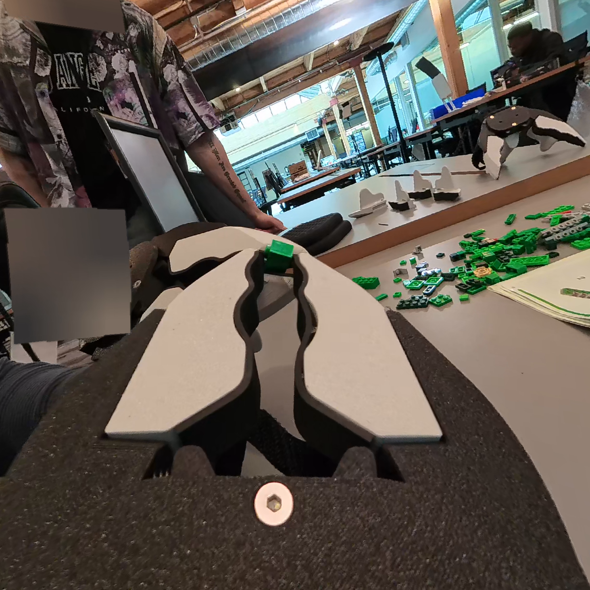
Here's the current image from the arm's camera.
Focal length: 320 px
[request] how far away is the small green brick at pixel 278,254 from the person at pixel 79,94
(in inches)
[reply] 34 in
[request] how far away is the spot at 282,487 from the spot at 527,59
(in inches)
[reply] 161 in
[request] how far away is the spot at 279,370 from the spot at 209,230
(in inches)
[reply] 8 in
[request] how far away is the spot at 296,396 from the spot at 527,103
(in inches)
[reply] 145 in
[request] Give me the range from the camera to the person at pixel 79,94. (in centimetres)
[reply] 70 cm
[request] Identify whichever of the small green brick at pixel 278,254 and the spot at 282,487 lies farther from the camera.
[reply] The small green brick at pixel 278,254
